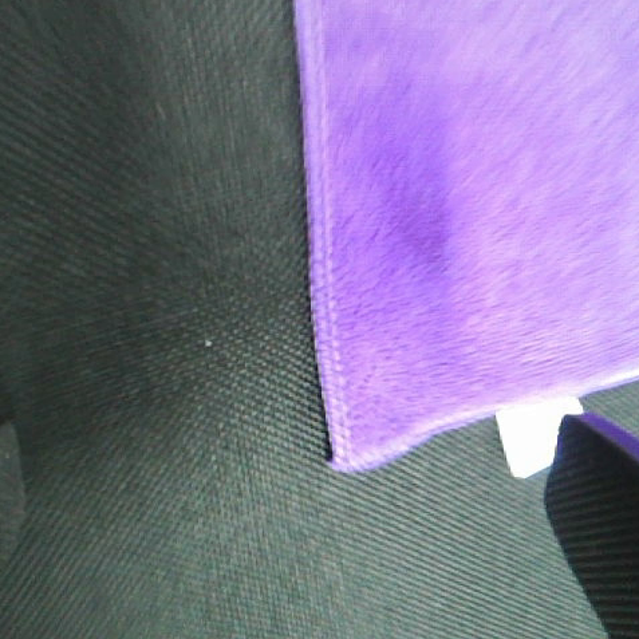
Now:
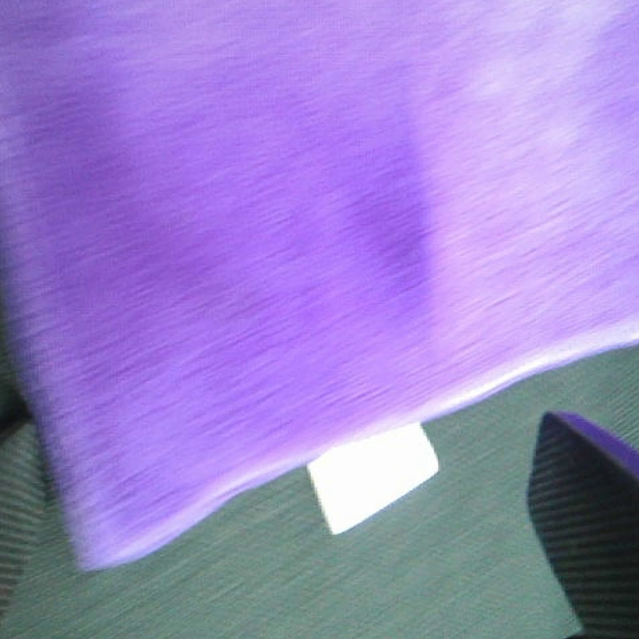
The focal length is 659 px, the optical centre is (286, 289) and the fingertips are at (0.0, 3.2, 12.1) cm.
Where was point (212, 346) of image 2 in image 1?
[435, 304]
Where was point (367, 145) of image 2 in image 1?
[570, 148]
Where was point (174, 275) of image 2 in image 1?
[417, 242]
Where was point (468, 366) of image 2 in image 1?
[631, 347]
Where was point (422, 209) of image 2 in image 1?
[605, 207]
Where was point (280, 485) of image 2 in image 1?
[476, 429]
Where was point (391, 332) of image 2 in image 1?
[572, 309]
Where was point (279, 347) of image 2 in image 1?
[486, 311]
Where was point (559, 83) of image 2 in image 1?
out of view
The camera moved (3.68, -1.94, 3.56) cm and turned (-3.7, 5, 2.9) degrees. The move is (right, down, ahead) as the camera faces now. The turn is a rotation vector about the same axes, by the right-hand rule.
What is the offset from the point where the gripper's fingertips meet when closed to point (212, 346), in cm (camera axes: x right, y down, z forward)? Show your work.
Match in image 1: (435, 304)
Lens distortion: small
Without the rotation = (435, 304) rotated by (3.7, -5, -2.9) degrees = (375, 256)
Parallax in x = 375 - 212 = 163 px
Pixels from centre = 375 - 286 = 89 px
Depth = (focal length * move right - pixels from centre * move ahead) / parallax = (659 * 3.68 - 89 * 3.56) / 163 = (2425.12 - 316.84) / 163 = 2108.28 / 163 = 12.9 cm
Right of the camera = (x - centre x) * depth / focal length = (212 - 286) * 12.9 / 659 = -1.4 cm
Down from the camera = (y - centre y) * depth / focal length = (346 - 289) * 12.9 / 659 = 1.1 cm
From the fingertips = (right, down, depth) - fingertips = (-1.4, 1.1, 12.9) - (0.0, 3.2, 12.1) = (-1.4, -2.1, 0.8) cm
Between the fingers? no
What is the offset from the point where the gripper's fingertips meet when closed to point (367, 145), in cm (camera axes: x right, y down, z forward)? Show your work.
Match in image 1: (570, 148)
Lens distortion: small
Without the rotation = (570, 148) rotated by (3.7, -5, -2.9) degrees = (500, 96)
Parallax in x = 500 - 367 = 133 px
Pixels from centre = 500 - 286 = 214 px
Depth = (focal length * move right - pixels from centre * move ahead) / parallax = (659 * 3.68 - 214 * 3.56) / 133 = (2425.12 - 761.84) / 133 = 1663.28 / 133 = 12.5 cm
Right of the camera = (x - centre x) * depth / focal length = (367 - 286) * 12.5 / 659 = 1.5 cm
Down from the camera = (y - centre y) * depth / focal length = (145 - 289) * 12.5 / 659 = -2.7 cm
From the fingertips = (right, down, depth) - fingertips = (1.5, -2.7, 12.5) - (0.0, 3.2, 12.1) = (1.5, -5.9, 0.4) cm
Between the fingers? no
